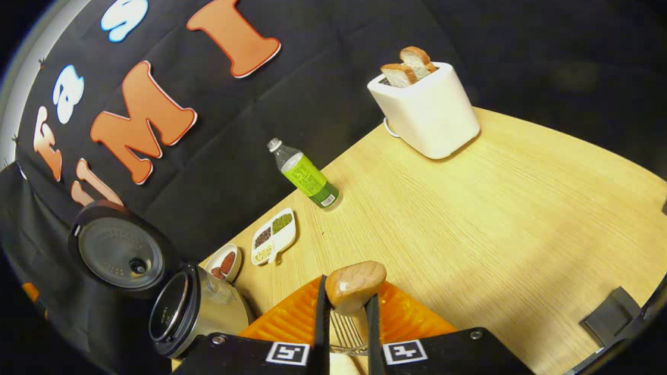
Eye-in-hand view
1. Work out how far the surface at (405, 317) is from the camera's viewpoint. Round it.
9cm
2. Would the surface at (427, 135) be more than 20cm from the camera in this shot?
yes
3. How much more remote from the camera is the surface at (292, 17) than the surface at (475, 150)? Round it.
15cm
4. Please tell me the depth of the surface at (198, 122) as seen from the camera. Round it.
62cm
5. Say the depth of the surface at (206, 59). Round it.
53cm
6. what's the real distance the surface at (427, 135) to the surface at (206, 59)
Round it.
63cm
7. camera to the surface at (490, 83) distance pls
Round it.
59cm
